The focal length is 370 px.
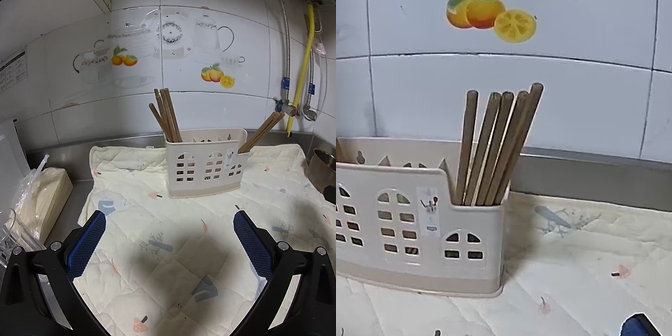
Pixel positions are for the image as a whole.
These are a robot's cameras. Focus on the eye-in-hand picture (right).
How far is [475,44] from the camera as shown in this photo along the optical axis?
40.3 centimetres

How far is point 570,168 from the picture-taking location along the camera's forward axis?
417mm

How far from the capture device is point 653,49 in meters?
0.374

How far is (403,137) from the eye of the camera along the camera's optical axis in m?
0.459

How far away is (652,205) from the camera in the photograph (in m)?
0.415

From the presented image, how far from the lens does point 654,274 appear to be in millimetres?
394

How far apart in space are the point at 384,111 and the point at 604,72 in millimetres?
269

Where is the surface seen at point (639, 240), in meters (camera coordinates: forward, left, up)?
(0.413, -0.162, -0.082)

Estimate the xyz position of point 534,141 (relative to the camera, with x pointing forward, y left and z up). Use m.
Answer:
(0.437, -0.036, 0.032)

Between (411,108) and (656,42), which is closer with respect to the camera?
(656,42)

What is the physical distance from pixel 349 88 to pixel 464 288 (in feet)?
0.946

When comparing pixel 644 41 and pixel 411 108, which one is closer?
pixel 644 41

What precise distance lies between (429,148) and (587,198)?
0.189 m

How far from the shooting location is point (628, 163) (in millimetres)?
413

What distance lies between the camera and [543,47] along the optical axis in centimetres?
39.5

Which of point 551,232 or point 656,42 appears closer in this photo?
point 656,42

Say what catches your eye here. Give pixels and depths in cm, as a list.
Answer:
- cream perforated plastic utensil holder [410,227]: 32.9 cm

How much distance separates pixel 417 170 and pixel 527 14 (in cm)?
21.2
